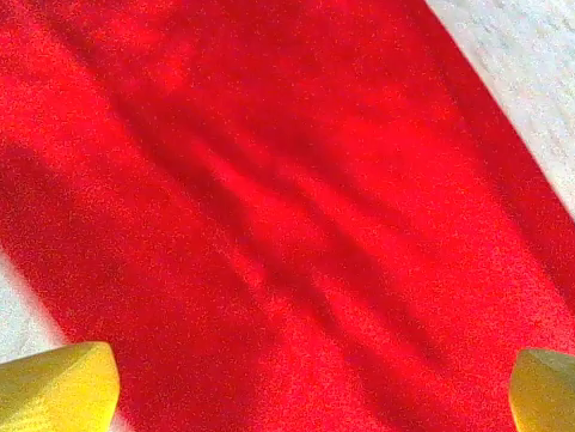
Compute the distance along the gripper's forward axis from the finger tips to the red cloth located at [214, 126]. In inches, please.

4.8in

Work out how far left or right the red cloth is from the claw. In inches, please.

left by 1.7in

